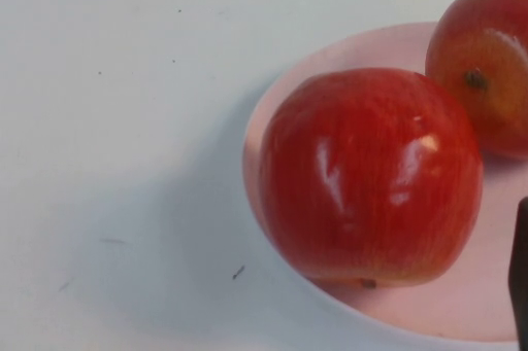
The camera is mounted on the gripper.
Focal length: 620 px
**Question:** Is the apple at 372,170's width bigger than 50mm? Yes or no?
**Answer:** yes

**Question:** Range to the apple at 372,170? Give it in millimetres.
**Answer:** Roughly 191mm.

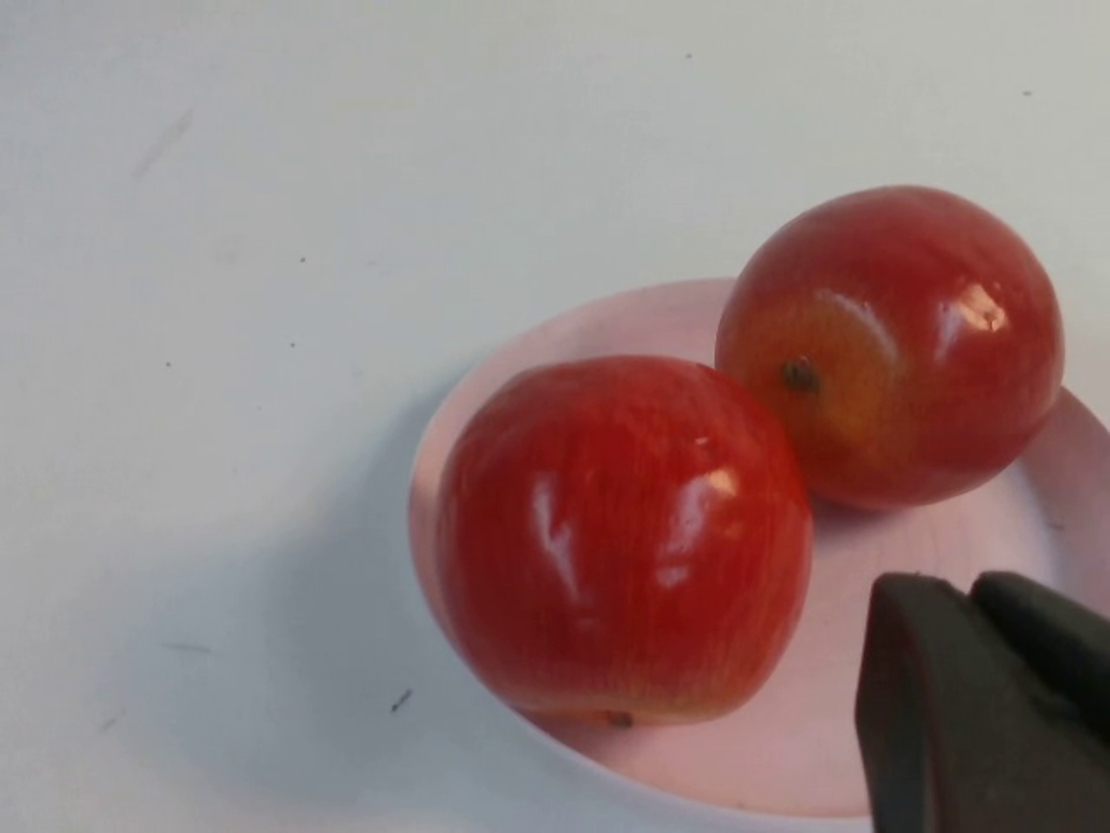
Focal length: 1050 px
**Question:** Range to the pink plate? Give it in millimetres.
**Answer:** Roughly 237mm.

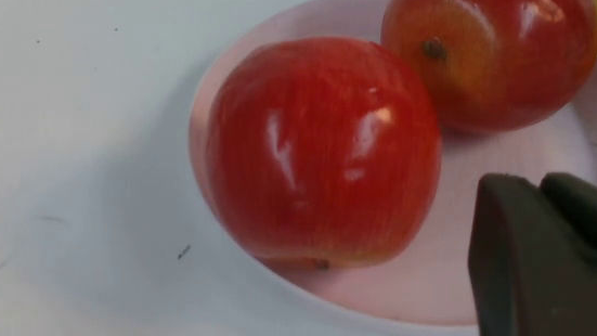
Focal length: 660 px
**Question:** Range to the pink plate? Give it in millimetres.
**Answer:** Roughly 237mm.

